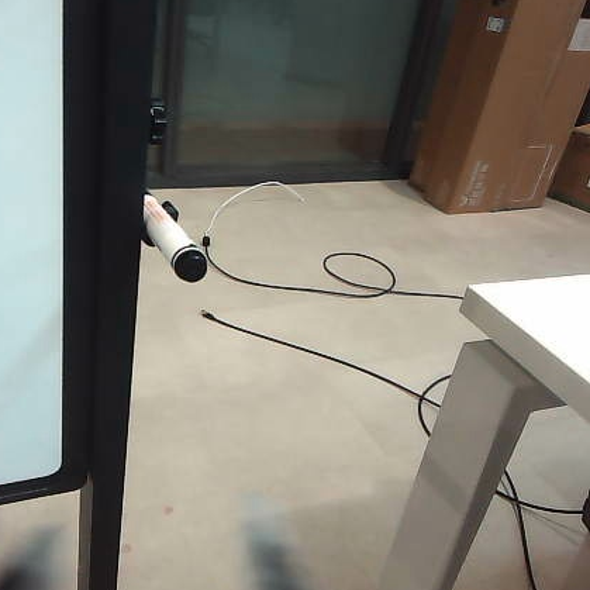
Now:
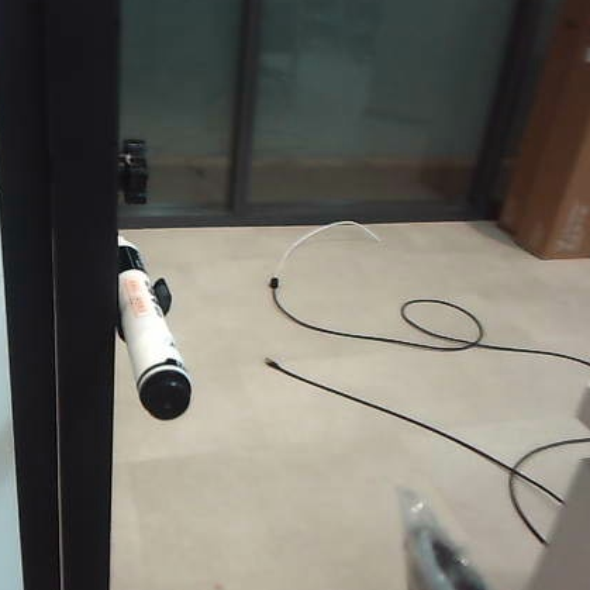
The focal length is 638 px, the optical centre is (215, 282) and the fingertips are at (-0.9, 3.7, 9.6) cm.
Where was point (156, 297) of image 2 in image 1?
[167, 212]
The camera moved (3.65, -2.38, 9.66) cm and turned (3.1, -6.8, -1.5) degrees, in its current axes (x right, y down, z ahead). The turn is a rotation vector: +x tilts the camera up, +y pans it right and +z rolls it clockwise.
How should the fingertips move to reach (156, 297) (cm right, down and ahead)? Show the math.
Match in image 1: (167, 212)
Lens distortion: small
Corrected for the turn = (167, 212) rotated by (-3.1, 6.8, 1.5) degrees = (244, 247)
Parallax in x = 244 − 156 = 88 px
Pixels from centre = 244 − 215 = 29 px
Depth = (focal length × move right − pixels from centre × move ahead) ÷ parallax = (638 × 3.65 − 29 × 9.66) ÷ 88 = (2328.7 − 280.14) ÷ 88 = 2048.56 ÷ 88 = 23.3 cm
Right of the camera = (x − centre x) × depth ÷ focal length = (156 − 215) × 23.3 ÷ 638 = -2.2 cm
Down from the camera = (y − centre y) × depth ÷ focal length = (297 − 282) × 23.3 ÷ 638 = 0.5 cm
Offset = (right, down, depth) − fingertips = (-2.2, 0.5, 23.3) − (-0.9, 3.7, 9.6) = (-1.3, -3.2, 13.7) cm
Between the fingers? no
